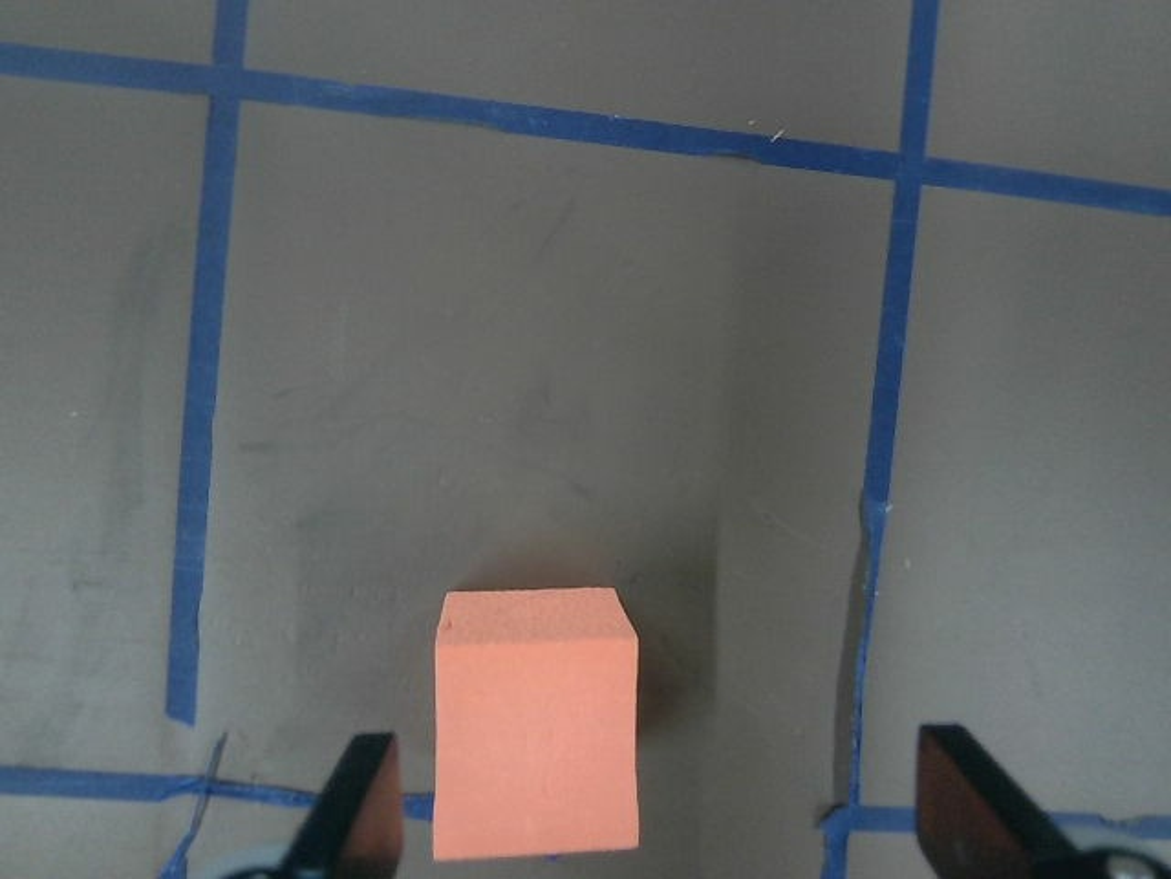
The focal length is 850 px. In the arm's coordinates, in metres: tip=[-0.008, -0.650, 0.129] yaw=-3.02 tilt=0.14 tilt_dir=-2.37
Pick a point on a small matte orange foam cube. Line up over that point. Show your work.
Small matte orange foam cube: pixel (538, 726)
Going straight down, the gripper lands at: (602, 639)
Offset right in the image: about -0.019 m
Offset up in the image: about -0.023 m
Image right, in the arm's axes = (cos(yaw), sin(yaw)) = (cos(-3.02), sin(-3.02)) = (-0.993, -0.121)
Image up, in the arm's axes = (-sin(yaw), cos(yaw)) = (0.121, -0.993)
Move = offset right * image right + offset up * image up = -0.019 * (-0.993, -0.121) + (-0.023) * (0.121, -0.993) = (0.016, 0.025) m
Target = tip + move = (-0.008, -0.650) + (0.016, 0.025) = (0.008, -0.625) m
Length of the move = sqrt(0.016^2 + 0.025^2) = 0.030 m
Lined up already (within 0.02 m)? 0.030 >= 0.02, so no
